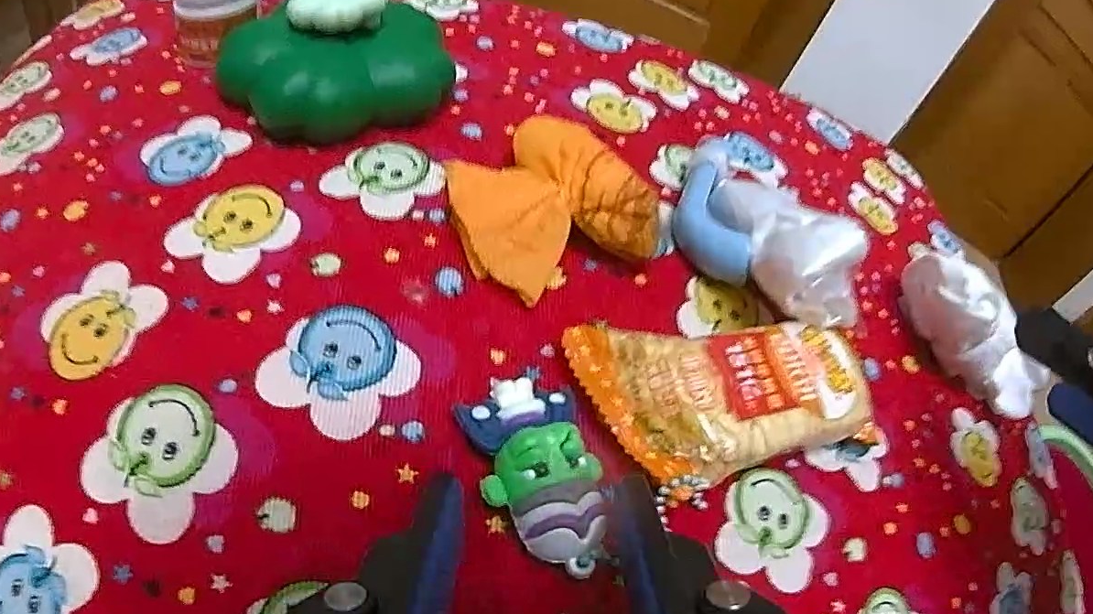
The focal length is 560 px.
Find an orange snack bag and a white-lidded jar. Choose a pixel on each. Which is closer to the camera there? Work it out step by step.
Orange snack bag: at (723, 401), depth ≈ 13.8 cm
White-lidded jar: at (215, 2), depth ≈ 16.4 cm
Compare the depths: 13.8 < 16.4
Closer: orange snack bag
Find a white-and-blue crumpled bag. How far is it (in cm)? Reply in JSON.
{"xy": [783, 240], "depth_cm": 15.6}
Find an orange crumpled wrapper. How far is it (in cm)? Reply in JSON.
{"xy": [543, 203], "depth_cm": 16.4}
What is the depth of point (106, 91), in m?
0.162
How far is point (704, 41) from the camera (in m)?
1.426
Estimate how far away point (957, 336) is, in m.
0.185
